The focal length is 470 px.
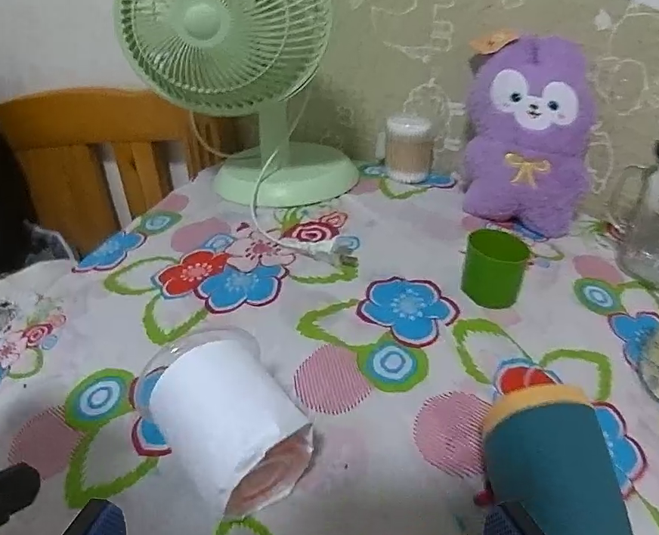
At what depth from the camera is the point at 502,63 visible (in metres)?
0.444

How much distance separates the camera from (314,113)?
2.024 ft

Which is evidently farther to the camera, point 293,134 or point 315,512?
point 293,134

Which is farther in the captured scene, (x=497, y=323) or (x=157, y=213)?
(x=157, y=213)

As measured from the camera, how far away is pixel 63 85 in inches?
28.37

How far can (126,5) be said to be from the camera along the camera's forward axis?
385 mm

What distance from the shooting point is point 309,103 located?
2.005 ft

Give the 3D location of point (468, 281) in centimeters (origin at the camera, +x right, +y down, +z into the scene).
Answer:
(11.2, 0.8, 36.5)

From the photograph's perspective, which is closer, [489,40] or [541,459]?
[541,459]

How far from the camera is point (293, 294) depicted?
0.374 meters

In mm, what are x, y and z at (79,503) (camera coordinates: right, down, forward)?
(-145, 129, 215)

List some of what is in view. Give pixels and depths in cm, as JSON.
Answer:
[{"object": "green fan", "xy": [230, 41], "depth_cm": 37.9}]

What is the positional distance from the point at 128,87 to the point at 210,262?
45.7 cm

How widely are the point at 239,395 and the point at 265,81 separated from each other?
317 millimetres

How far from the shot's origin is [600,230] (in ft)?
1.617

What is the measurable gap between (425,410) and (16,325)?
13.98 inches

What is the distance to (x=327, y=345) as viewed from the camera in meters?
0.323

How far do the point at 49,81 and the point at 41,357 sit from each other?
0.666m
